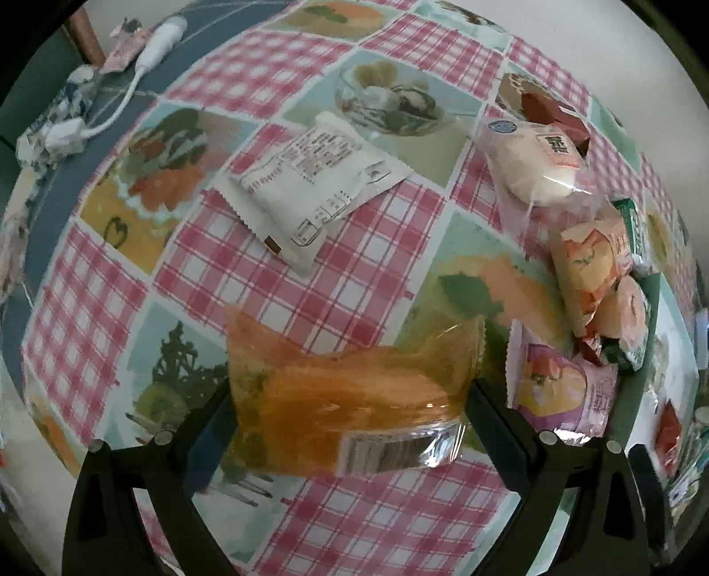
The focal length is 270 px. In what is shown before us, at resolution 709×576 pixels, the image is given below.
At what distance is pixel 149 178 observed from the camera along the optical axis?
0.13m

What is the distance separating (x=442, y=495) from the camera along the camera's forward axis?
118 mm

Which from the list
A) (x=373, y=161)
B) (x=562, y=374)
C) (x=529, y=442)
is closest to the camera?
(x=529, y=442)

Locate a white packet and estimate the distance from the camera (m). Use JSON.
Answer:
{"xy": [309, 186], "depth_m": 0.115}

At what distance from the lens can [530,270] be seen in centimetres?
14.1

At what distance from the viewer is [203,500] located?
10.5 centimetres

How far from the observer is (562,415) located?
94 mm

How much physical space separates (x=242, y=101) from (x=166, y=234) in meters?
0.11

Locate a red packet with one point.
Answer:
[553,115]

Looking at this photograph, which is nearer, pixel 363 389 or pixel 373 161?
pixel 363 389

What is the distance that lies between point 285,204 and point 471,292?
0.10 m

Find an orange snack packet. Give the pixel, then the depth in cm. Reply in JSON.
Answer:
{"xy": [345, 399], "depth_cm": 8.7}

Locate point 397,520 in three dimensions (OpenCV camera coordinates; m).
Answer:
(0.024, 0.119, 0.114)

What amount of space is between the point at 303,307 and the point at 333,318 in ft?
0.05

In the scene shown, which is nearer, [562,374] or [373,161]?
[562,374]

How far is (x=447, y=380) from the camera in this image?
0.324 feet

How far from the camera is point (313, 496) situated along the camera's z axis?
0.372 feet

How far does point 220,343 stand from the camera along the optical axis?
0.12 m

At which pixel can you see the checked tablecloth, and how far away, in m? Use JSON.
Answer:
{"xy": [354, 275], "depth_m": 0.131}

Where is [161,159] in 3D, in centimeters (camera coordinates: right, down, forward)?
(-13.0, -9.8, 13.1)
